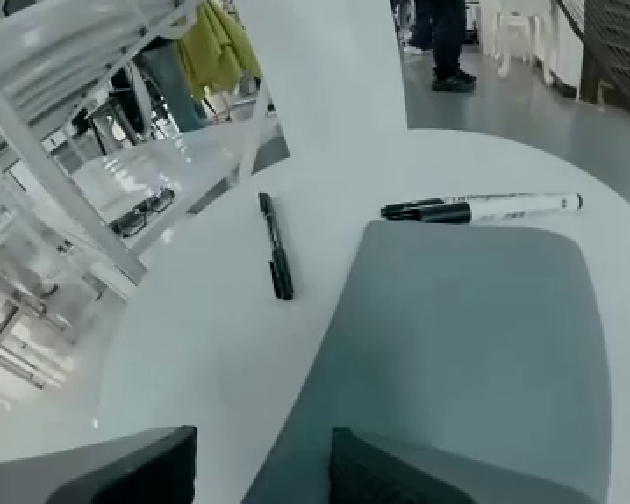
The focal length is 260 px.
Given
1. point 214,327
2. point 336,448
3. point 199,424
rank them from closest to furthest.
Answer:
point 336,448 < point 199,424 < point 214,327

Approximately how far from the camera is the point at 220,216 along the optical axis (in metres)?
0.285

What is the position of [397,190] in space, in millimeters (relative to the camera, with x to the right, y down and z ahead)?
(75, -56, 243)

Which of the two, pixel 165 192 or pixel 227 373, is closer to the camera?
pixel 227 373

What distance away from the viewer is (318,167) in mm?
307

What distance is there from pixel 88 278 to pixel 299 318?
1960 millimetres

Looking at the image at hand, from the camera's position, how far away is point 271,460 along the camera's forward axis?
10.3cm

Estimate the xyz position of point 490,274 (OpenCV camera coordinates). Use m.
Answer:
(0.107, 0.011, 0.151)

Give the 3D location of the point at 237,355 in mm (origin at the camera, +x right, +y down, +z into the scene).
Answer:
(-49, 67, 156)

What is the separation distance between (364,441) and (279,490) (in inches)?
2.46

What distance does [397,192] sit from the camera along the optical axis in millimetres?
241

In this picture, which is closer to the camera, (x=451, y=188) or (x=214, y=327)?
(x=214, y=327)

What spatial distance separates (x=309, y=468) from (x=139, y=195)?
674 millimetres

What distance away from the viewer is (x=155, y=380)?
5.92 inches

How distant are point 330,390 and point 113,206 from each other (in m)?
0.709

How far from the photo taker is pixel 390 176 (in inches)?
10.32

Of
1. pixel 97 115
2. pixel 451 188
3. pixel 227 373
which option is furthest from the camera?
pixel 97 115

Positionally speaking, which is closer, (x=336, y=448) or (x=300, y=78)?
(x=336, y=448)

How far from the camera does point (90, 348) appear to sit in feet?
3.711

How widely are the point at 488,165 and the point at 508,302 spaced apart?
15.7 centimetres

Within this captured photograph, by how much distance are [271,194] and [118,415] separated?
25.6 cm

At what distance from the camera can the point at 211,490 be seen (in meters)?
0.096

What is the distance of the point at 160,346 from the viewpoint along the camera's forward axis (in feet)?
0.562
